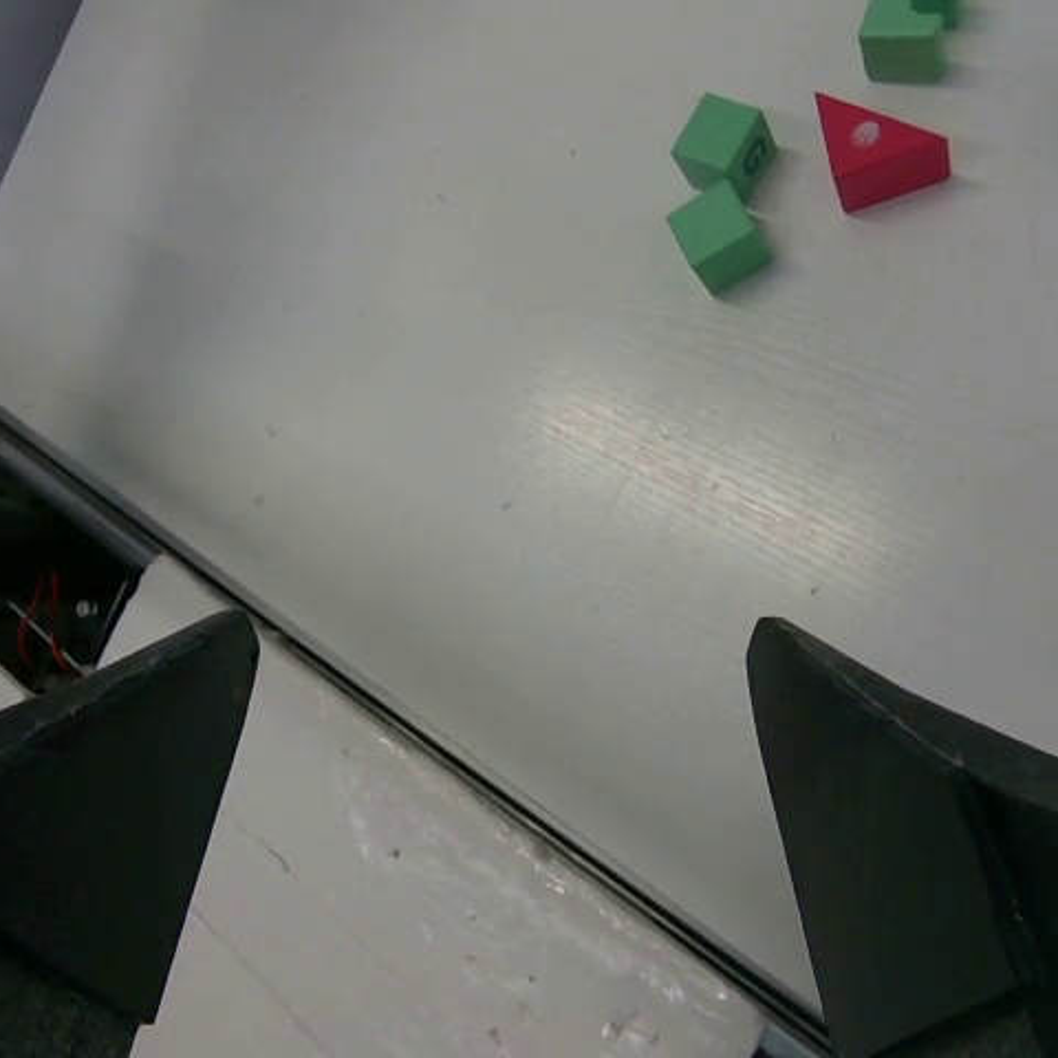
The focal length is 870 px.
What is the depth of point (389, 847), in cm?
40.3
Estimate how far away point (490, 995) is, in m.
0.37
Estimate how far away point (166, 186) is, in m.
0.58
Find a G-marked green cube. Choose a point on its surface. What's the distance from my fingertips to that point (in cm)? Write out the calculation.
Where the fingertips would meet: pixel (496, 633), depth ≈ 14.9 cm
G-marked green cube: pixel (724, 243), depth ≈ 35.1 cm
Ahead = object depth - fingertip depth = 35.1 - 14.9 = 20.2 cm
Right of the fingertips ≈ 8.4 cm
Down from the fingertips ≈ -13.3 cm
Distance = √(ahead² + right² + down²) = √(20.2² + 8.4² + (-13.3)²) = 25.6 cm
